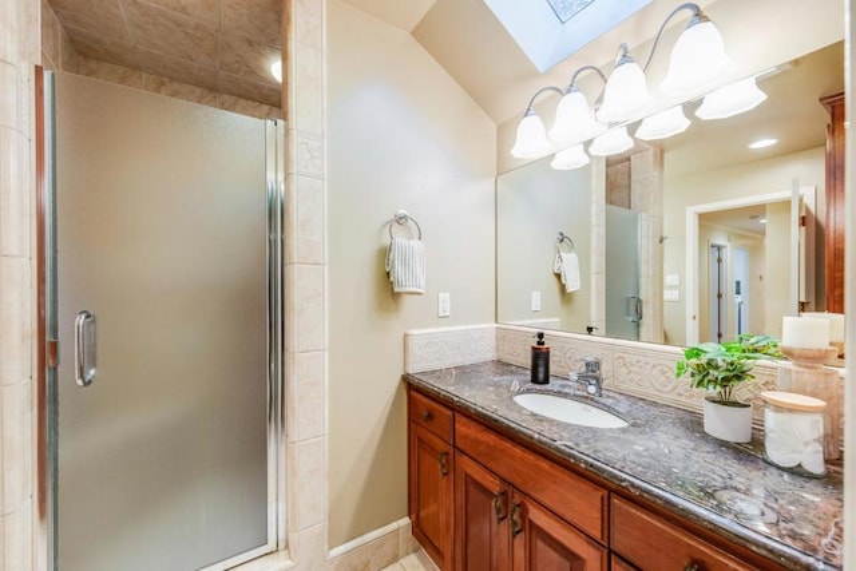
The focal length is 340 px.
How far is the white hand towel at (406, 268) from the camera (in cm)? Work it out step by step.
Edge pixels: (405, 238), (405, 293)
Actual size ≈ 24.4 cm
Apparent size = 293 - 238 = 55 px
Distance from the camera = focal length * actual size / apparent size = 340 * 24.4 / 55 = 150.8 cm
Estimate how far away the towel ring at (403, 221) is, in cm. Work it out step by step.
Edge pixels: (388, 226), (420, 226)
Actual size ≈ 14.8 cm
Apparent size = 420 - 388 = 32 px
Distance from the camera = focal length * actual size / apparent size = 340 * 14.8 / 32 = 157.2 cm
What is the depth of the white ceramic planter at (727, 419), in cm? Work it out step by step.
Edge pixels: (702, 419), (751, 419)
Actual size ≈ 13.0 cm
Apparent size = 751 - 702 = 49 px
Distance from the camera = focal length * actual size / apparent size = 340 * 13.0 / 49 = 90.2 cm
